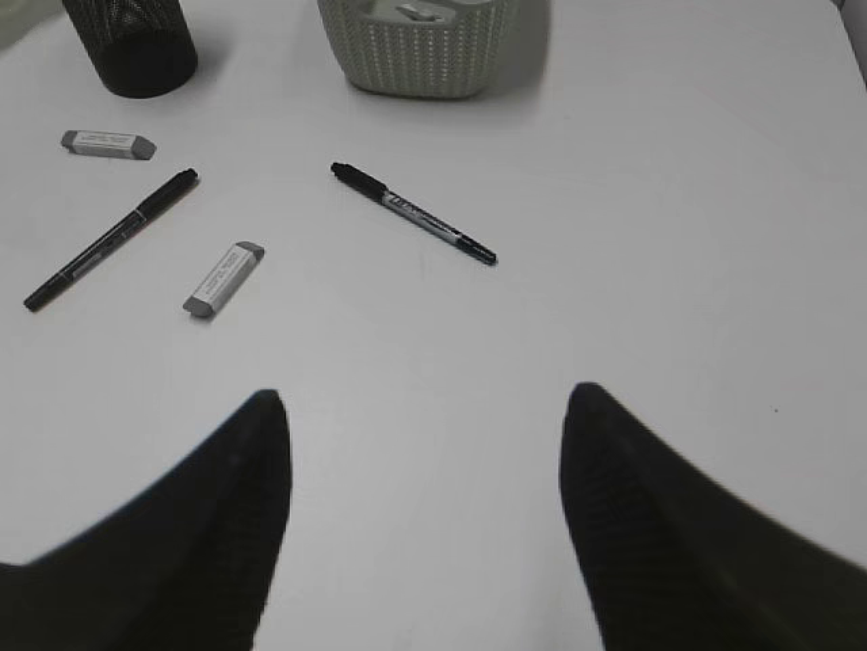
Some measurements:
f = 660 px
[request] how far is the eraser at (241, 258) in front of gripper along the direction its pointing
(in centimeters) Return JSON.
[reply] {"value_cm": 29.9}
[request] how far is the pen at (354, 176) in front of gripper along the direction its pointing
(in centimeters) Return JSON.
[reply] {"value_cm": 36.0}
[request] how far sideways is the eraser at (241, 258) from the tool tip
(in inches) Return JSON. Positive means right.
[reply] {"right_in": -4.5}
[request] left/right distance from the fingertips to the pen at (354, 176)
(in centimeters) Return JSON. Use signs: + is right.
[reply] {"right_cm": -4.6}
